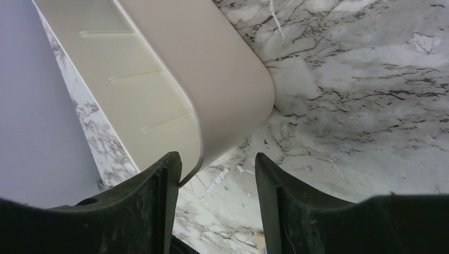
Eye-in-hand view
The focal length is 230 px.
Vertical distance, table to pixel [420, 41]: 0.0 cm.
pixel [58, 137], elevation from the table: 4.0 cm.
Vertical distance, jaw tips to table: 5.4 cm.
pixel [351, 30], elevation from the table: 0.0 cm.
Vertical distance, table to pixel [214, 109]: 6.7 cm.
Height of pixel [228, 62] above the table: 3.5 cm.
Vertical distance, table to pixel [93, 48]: 6.2 cm.
